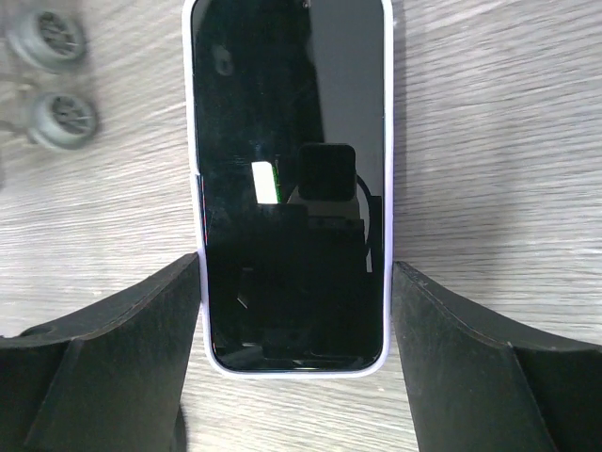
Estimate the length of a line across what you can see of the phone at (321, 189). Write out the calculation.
Actual size: about 7.4 cm
Endpoints: (192, 189), (393, 189)
Size in the image = 393 - 192 = 201 px
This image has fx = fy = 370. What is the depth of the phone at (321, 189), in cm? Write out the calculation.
Distance = focal length * actual size / size in the image = 370 * 7.4 / 201 = 13.6 cm
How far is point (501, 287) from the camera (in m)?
0.140
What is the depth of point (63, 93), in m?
0.212
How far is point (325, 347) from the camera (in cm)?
14.2
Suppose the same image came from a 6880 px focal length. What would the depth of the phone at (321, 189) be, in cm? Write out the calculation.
Distance = focal length * actual size / size in the image = 6880 * 7.4 / 201 = 253.3 cm
